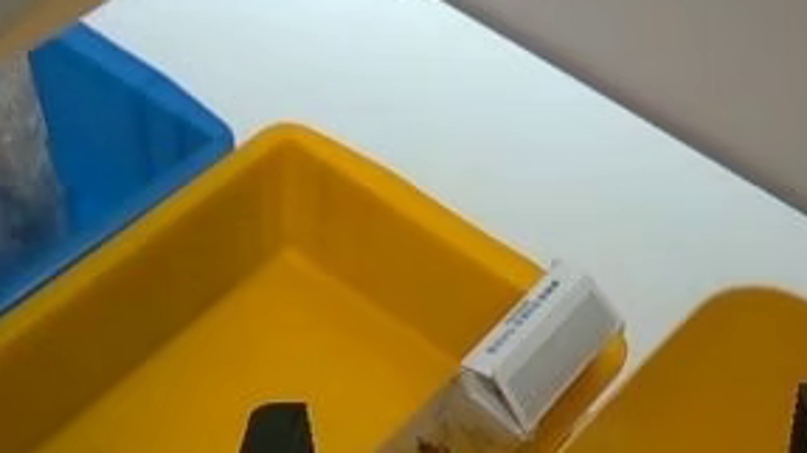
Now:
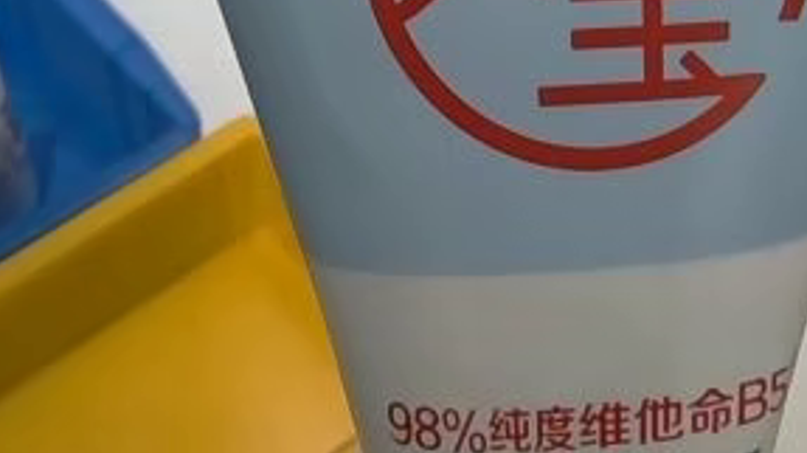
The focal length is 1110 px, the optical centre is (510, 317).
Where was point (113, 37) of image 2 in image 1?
[140, 73]
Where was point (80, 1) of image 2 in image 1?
[102, 47]
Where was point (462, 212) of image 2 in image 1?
out of view
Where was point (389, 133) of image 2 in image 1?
out of view
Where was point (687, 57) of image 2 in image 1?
out of view
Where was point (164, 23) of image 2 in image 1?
hidden
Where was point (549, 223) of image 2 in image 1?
out of view
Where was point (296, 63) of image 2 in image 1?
moved
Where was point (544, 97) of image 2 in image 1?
out of view
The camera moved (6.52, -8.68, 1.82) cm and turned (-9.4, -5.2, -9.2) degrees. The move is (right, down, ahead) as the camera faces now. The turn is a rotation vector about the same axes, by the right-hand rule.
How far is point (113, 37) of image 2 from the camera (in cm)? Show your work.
In image 1: (140, 73)
Lens distortion: small
Corrected for the turn = (140, 73) rotated by (9.4, 5.2, 9.2) degrees = (291, -169)
Shift in y = -169 − 37 = -206 px
Pixels from centre = -169 − 317 = -486 px
Depth = (focal length × move down − pixels from centre × move ahead) / shift = (1110 × (-8.68) − (-486) × 1.82) / (-206) = (-9634.8 − (-884.52)) / (-206) = -8750.28 / (-206) = 42.5 cm
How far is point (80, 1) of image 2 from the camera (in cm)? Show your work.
In image 1: (102, 47)
Lens distortion: small
Corrected for the turn = (102, 47) rotated by (9.4, 5.2, 9.2) degrees = (256, -202)
Shift in y = -202 − 1 = -203 px
Pixels from centre = -202 − 317 = -519 px
Depth = (focal length × move down − pixels from centre × move ahead) / shift = (1110 × (-8.68) − (-519) × 1.82) / (-203) = (-9634.8 − (-944.58)) / (-203) = -8690.22 / (-203) = 42.8 cm
